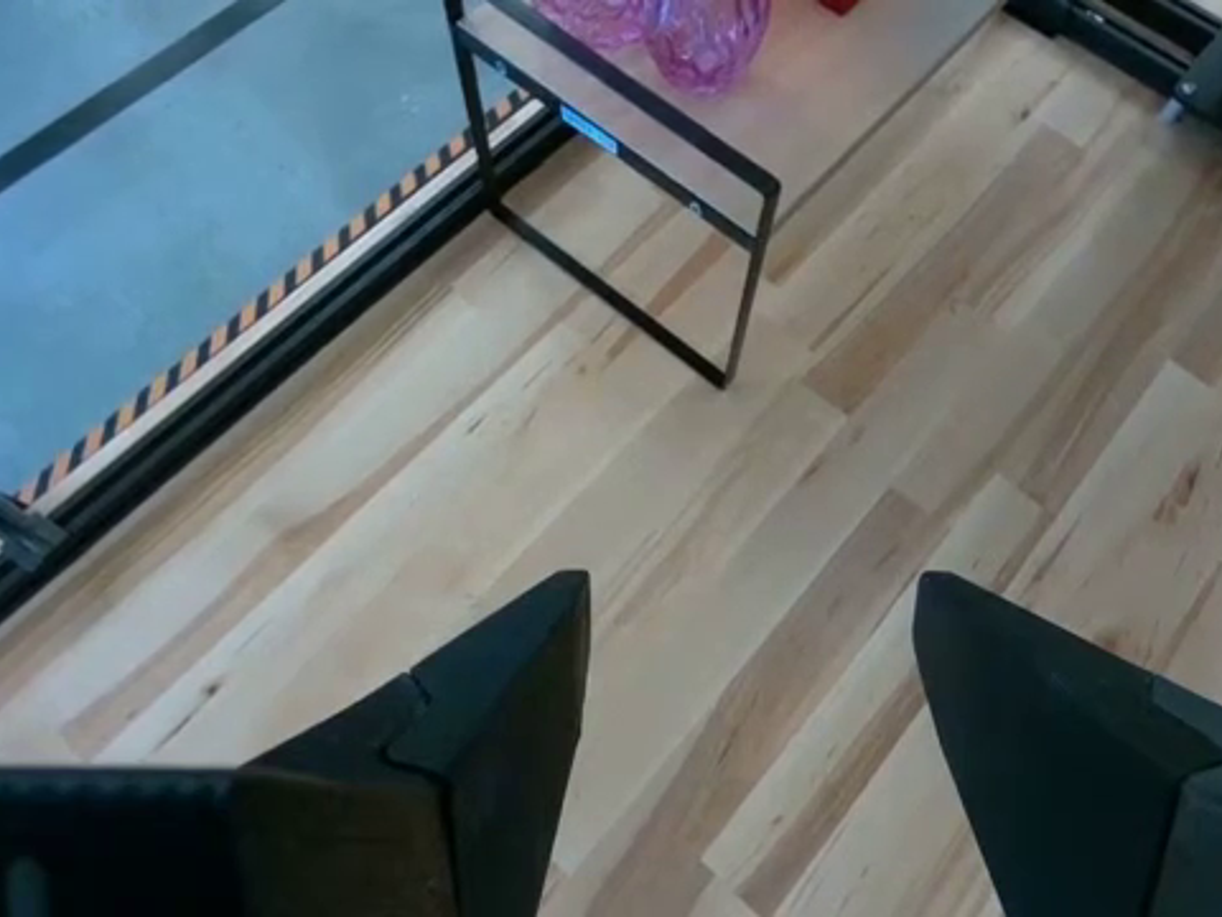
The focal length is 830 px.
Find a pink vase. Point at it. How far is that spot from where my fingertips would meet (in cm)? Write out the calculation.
Where the fingertips would meet: at (766, 609), depth ≈ 11.0 cm
Pink vase: at (681, 42), depth ≈ 37.8 cm
Forward = object depth − fingertip depth = 37.8 − 11.0 = 26.8 cm
Right of the fingertips ≈ -1.4 cm
Down from the fingertips ≈ -21.4 cm
Straight-line distance = √(forward² + right² + down²) = √(26.8² + (-1.4)² + (-21.4)²) = 34.3 cm
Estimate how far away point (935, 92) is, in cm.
61.1
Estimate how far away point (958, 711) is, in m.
0.094
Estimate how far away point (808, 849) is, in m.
0.420
